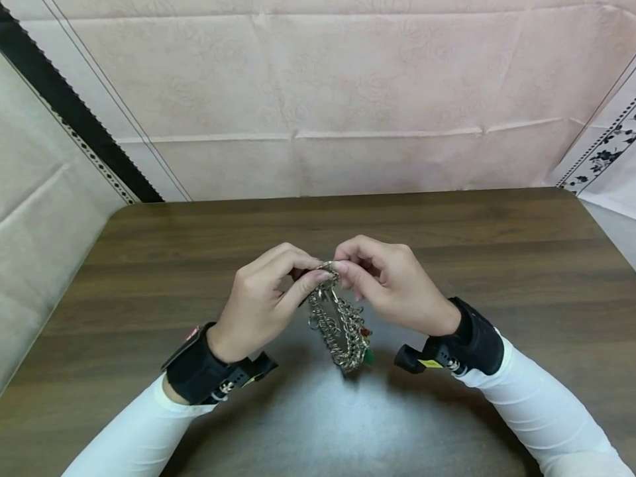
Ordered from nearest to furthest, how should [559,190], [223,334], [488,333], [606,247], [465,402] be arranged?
[488,333] → [223,334] → [465,402] → [606,247] → [559,190]

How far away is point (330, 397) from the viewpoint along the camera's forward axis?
0.42 meters

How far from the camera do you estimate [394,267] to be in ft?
0.89

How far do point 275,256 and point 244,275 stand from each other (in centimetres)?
3.2

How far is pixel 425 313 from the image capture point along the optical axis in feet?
0.89

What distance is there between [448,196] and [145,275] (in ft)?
2.04

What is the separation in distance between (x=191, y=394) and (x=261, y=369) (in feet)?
0.23

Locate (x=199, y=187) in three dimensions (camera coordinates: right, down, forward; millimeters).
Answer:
(-241, -116, 689)

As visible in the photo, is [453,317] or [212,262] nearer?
[453,317]

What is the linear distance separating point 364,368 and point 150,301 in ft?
1.20

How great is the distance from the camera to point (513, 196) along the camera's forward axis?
65.3 centimetres

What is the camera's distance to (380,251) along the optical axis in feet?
0.91

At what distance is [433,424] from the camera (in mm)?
391

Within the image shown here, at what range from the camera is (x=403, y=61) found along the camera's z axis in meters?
0.44

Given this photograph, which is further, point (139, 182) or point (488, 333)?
point (139, 182)

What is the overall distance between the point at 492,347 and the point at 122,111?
645mm

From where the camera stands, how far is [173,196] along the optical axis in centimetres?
71.7

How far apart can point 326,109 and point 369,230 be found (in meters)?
0.26

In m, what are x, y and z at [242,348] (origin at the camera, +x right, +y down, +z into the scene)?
(-0.069, 0.112, 0.303)

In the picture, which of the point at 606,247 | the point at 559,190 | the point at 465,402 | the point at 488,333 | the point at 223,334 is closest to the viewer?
the point at 488,333

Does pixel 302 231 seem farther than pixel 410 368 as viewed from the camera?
Yes

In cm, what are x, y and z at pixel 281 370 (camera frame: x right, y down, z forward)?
(-5.0, 20.7, 45.8)

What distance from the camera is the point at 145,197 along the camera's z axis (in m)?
0.72
